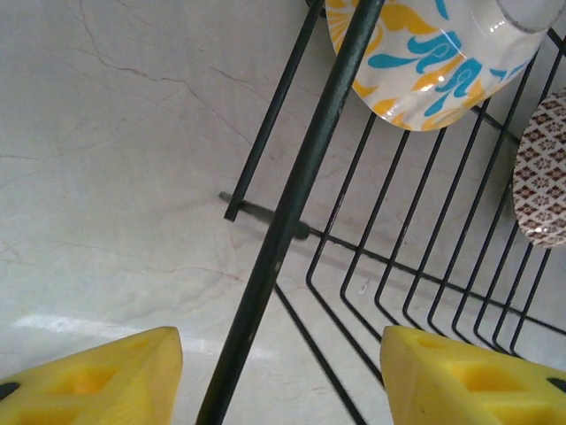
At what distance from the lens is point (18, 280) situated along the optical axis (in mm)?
146

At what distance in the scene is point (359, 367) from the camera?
0.775 feet

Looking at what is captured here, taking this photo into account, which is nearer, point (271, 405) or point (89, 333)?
point (89, 333)

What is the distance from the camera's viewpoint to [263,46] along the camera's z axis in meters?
0.177

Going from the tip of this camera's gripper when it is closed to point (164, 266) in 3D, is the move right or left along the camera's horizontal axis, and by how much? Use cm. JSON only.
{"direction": "left", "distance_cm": 5.7}

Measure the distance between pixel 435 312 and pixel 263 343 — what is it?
0.461 feet

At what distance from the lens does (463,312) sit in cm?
27.6

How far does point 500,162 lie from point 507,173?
0.014 metres

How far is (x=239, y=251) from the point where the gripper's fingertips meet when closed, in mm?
98

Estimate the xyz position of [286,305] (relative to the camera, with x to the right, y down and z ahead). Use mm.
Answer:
(5, 53, 203)

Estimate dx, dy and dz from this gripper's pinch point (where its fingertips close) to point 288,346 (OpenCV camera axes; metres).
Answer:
(0.006, 0.045, 0.117)

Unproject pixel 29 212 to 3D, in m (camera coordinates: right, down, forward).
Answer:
(-0.105, -0.001, 0.145)

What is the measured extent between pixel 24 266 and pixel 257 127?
4.88 inches

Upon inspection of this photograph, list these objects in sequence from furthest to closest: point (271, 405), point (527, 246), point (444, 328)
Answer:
point (527, 246) → point (444, 328) → point (271, 405)

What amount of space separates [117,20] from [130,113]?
39mm

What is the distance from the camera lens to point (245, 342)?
2.55 inches

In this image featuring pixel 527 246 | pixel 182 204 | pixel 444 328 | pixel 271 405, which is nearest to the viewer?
pixel 182 204

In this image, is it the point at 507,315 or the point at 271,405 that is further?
the point at 507,315

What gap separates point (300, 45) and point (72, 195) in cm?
13.3

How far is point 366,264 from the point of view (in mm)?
226

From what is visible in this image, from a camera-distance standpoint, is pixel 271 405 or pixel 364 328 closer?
pixel 271 405

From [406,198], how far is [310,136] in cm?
18.4

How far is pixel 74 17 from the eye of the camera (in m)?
0.142

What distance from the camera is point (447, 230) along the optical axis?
0.254 m

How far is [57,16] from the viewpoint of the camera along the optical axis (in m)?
0.139

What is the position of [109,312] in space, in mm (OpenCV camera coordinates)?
(-80, 47, 164)

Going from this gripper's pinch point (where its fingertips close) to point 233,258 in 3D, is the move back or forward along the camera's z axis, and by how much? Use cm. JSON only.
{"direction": "forward", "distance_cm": 9.4}
